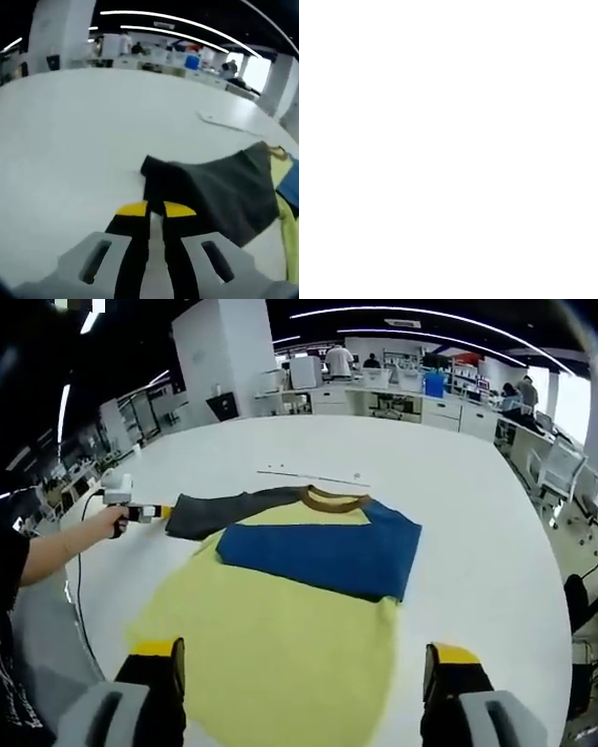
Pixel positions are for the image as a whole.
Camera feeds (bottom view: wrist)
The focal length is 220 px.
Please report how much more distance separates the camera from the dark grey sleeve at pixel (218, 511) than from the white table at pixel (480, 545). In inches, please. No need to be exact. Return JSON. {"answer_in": 6}
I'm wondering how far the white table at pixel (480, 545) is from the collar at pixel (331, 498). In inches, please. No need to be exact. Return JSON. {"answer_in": 11}
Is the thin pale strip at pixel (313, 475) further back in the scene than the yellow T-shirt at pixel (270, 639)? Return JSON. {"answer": true}
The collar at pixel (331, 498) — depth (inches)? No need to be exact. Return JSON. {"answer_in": 16}
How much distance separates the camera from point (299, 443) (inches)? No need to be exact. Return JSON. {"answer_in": 27}
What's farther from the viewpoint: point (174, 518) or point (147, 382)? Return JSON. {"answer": "point (147, 382)"}
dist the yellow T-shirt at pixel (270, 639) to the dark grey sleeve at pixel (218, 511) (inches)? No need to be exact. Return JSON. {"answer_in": 12}
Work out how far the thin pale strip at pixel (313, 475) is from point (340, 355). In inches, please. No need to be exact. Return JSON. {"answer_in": 168}
